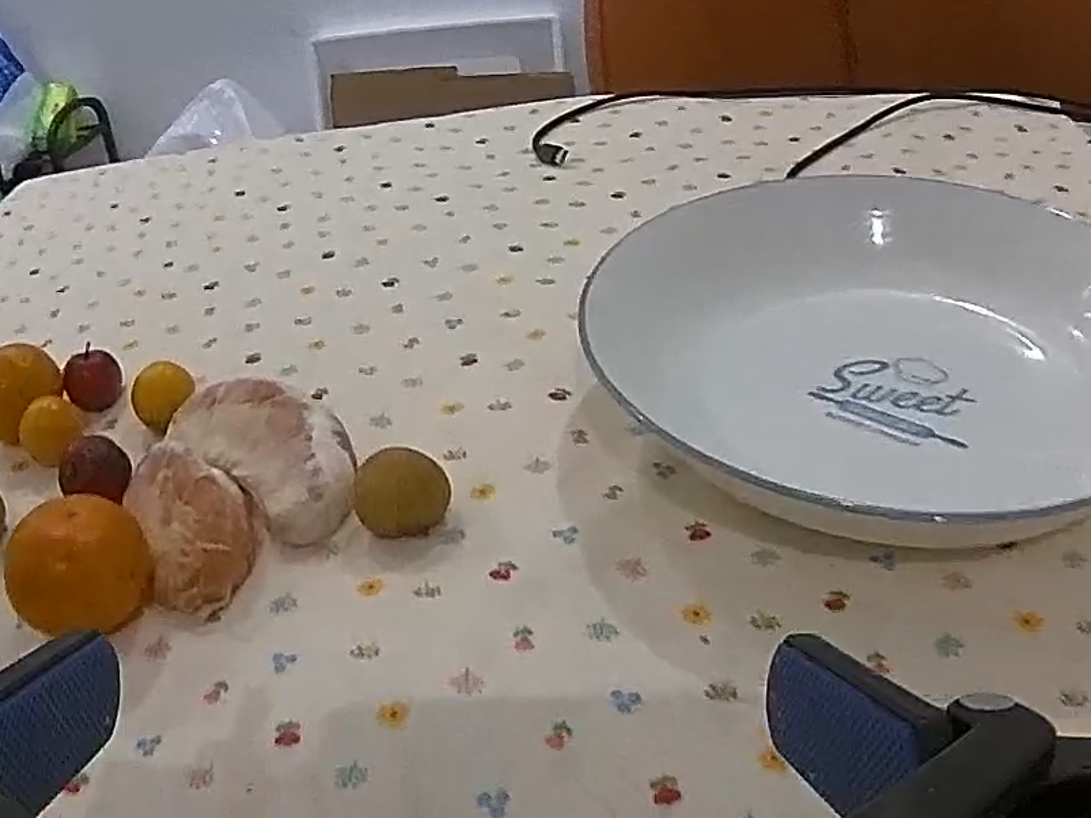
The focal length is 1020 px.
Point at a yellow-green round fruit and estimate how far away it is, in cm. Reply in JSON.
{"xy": [405, 495], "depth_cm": 28.8}
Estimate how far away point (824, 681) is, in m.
0.115
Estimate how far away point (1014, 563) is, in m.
0.243
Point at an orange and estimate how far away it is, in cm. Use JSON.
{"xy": [80, 563], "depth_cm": 26.5}
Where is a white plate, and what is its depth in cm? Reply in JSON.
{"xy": [881, 360], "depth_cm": 32.4}
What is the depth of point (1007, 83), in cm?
69.2
